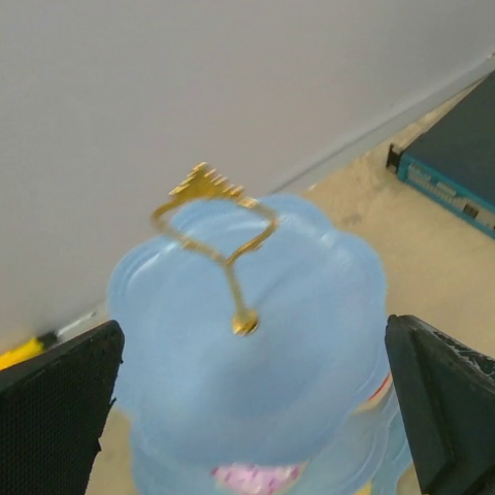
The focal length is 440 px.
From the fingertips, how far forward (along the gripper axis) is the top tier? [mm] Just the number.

12

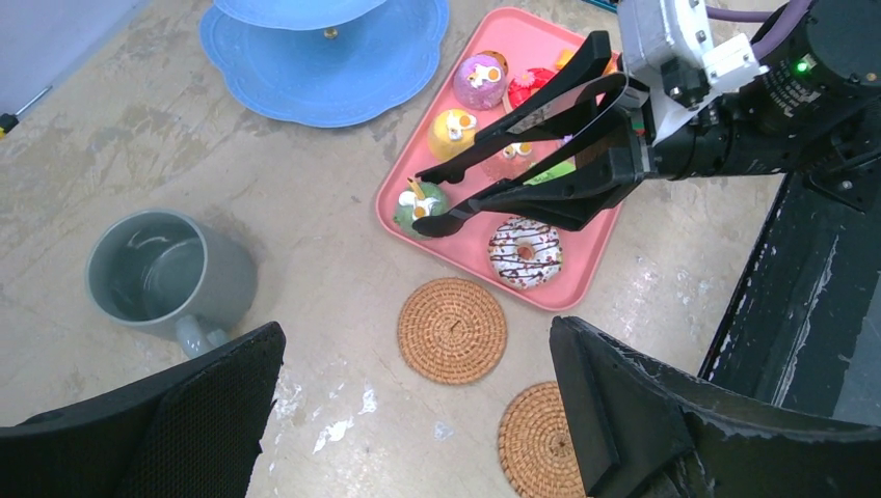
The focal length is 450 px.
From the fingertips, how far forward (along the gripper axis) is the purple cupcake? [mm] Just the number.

349

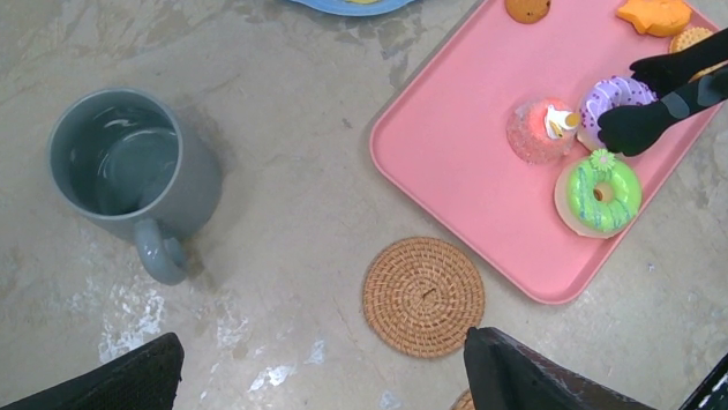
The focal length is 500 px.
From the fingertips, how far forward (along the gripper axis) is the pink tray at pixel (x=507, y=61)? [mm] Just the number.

341

